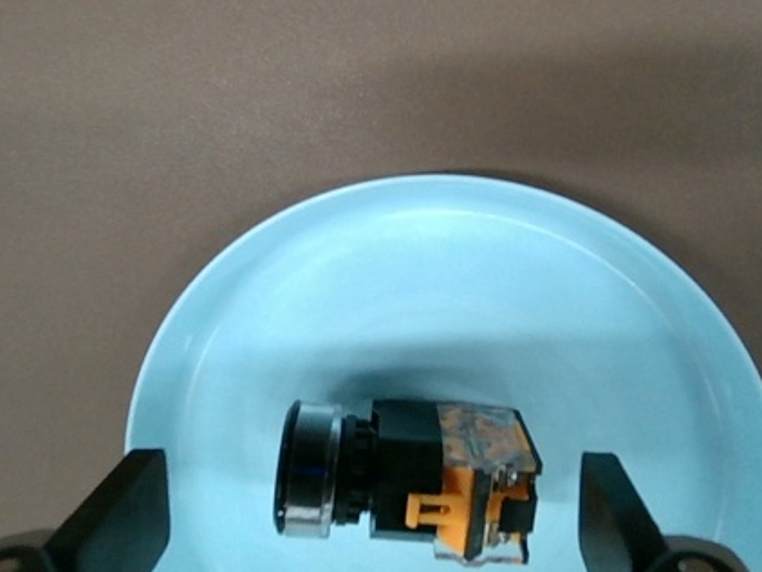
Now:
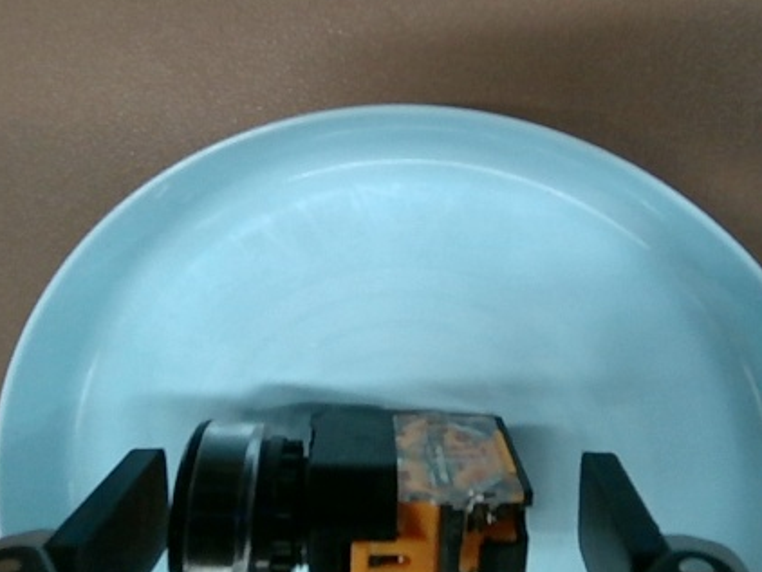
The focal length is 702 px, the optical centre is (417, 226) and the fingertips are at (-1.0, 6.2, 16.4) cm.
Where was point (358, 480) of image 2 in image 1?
[413, 450]
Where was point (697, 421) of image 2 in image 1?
[668, 417]
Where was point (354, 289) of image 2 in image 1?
[411, 305]
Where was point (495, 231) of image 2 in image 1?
[519, 267]
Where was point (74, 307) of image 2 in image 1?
[196, 311]
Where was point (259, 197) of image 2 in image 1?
[342, 232]
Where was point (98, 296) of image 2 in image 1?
[214, 302]
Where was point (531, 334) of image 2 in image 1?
[541, 343]
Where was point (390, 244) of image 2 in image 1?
[440, 272]
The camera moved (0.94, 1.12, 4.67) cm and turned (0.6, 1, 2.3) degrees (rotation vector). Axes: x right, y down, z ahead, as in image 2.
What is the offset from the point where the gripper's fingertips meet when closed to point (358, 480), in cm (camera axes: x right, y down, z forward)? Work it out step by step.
Match in image 1: (413, 450)
Lens distortion: small
With the camera's turn undone = (413, 450) rotated by (-0.6, -1, -2.3) degrees = (410, 458)
Parallax in x = 410 - 358 = 52 px
Pixels from centre = 410 - 417 = -7 px
Depth = (focal length * move right - pixels from centre * move ahead) / parallax = (702 * 0.94 - (-7) * 4.67) / 52 = (659.88 - (-32.69)) / 52 = 692.57 / 52 = 13.3 cm
Right of the camera = (x - centre x) * depth / focal length = (358 - 417) * 13.3 / 702 = -1.1 cm
Down from the camera = (y - centre y) * depth / focal length = (480 - 226) * 13.3 / 702 = 4.8 cm
From the fingertips = (right, down, depth) - fingertips = (-1.1, 4.8, 13.3) - (-1.0, 6.2, 16.4) = (-0.1, -1.4, -3.1) cm
Between the fingers? maybe
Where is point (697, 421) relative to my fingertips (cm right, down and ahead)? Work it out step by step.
Match in image 1: (668, 417)
Lens distortion: small
With the camera's turn undone = (668, 417) rotated by (-0.6, -1, -2.3) degrees = (663, 414)
Parallax in x = 663 - 697 = -34 px
Pixels from centre = 663 - 417 = 246 px
Depth = (focal length * move right - pixels from centre * move ahead) / parallax = (702 * 0.94 - 246 * 4.67) / (-34) = (659.88 - 1148.82) / (-34) = -488.94 / (-34) = 14.4 cm
Right of the camera = (x - centre x) * depth / focal length = (697 - 417) * 14.4 / 702 = 5.7 cm
Down from the camera = (y - centre y) * depth / focal length = (421 - 226) * 14.4 / 702 = 4.0 cm
From the fingertips = (right, down, depth) - fingertips = (5.7, 4.0, 14.4) - (-1.0, 6.2, 16.4) = (6.7, -2.2, -2.0) cm
Between the fingers? no
